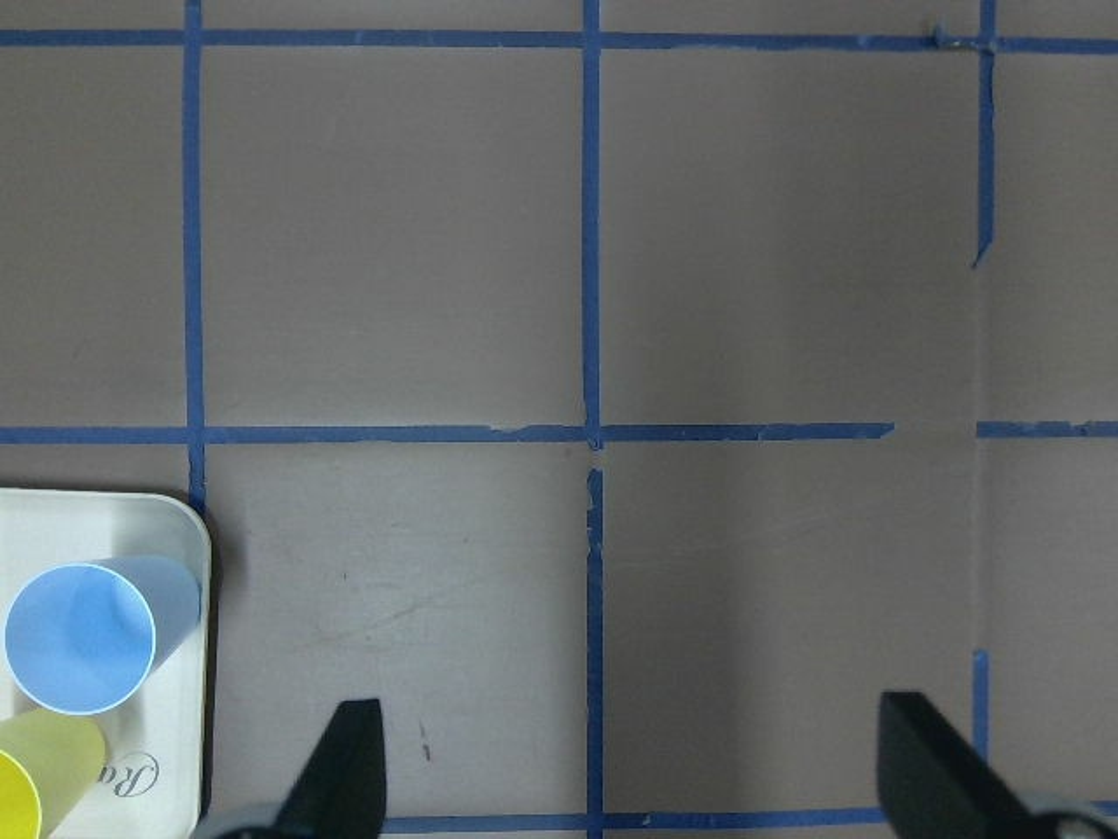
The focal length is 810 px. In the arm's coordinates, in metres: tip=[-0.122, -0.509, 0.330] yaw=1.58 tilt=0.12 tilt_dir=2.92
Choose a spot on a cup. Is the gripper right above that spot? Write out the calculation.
Cup: at (91, 628)
Where the gripper would land: (574, 521)
Error right in the image ≈ -0.278 m
Error up in the image ≈ -0.051 m
Image right, in the arm's axes = (cos(yaw), sin(yaw)) = (cos(1.58), sin(1.58)) = (-0.009, 1.000)
Image up, in the arm's axes = (-sin(yaw), cos(yaw)) = (-1.000, -0.009)
Move = error right * image right + error up * image up = -0.278 * (-0.009, 1.000) + (-0.051) * (-1.000, -0.009) = (0.054, -0.278) m
Target = tip + move = (-0.122, -0.509) + (0.054, -0.278) = (-0.068, -0.787) m
Distance to move = sqrt(0.054^2 + (-0.278)^2) = 0.283 m
Lined up (within 0.02 m)? 0.283 >= 0.02, so no
